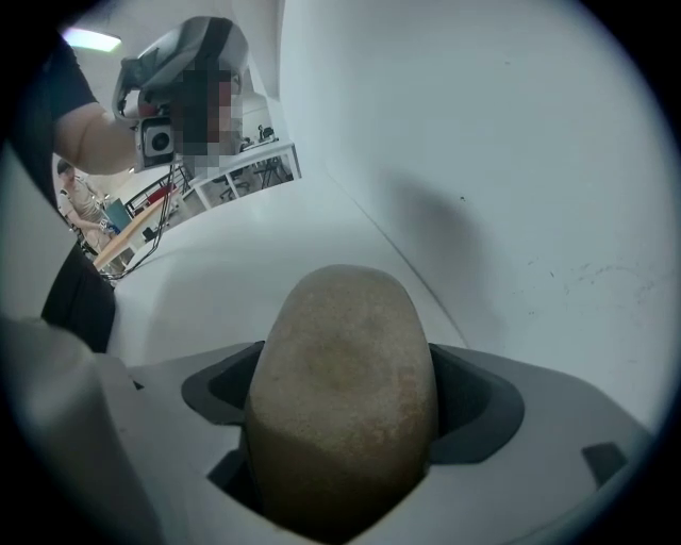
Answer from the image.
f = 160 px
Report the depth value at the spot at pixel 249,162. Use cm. 112.3 cm.
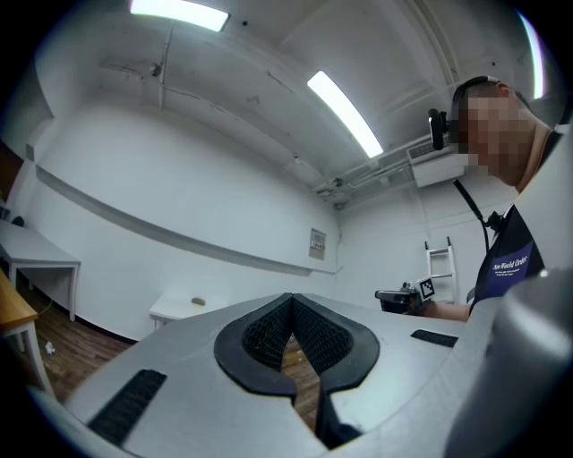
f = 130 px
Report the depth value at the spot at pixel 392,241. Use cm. 227.1 cm.
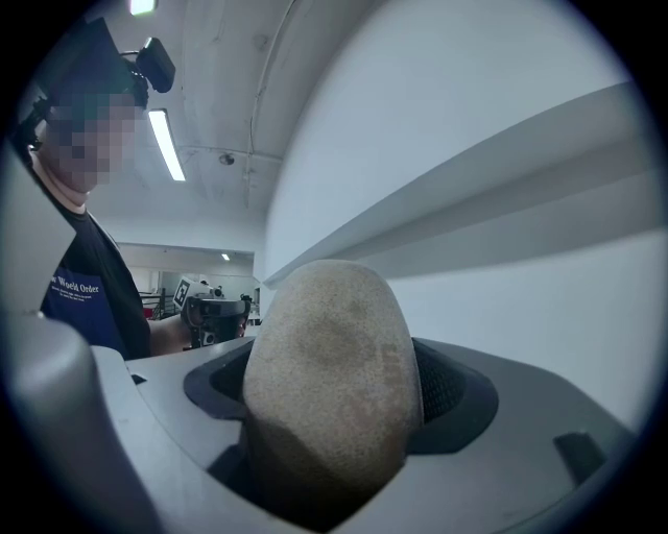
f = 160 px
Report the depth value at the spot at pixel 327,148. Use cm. 67.3 cm.
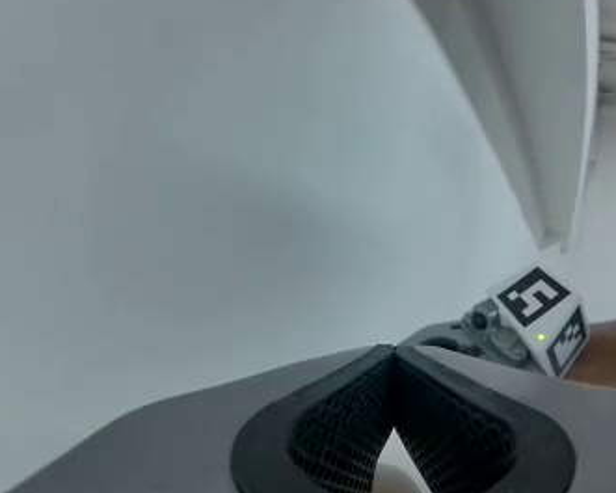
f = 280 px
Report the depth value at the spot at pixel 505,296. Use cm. 21.4 cm.
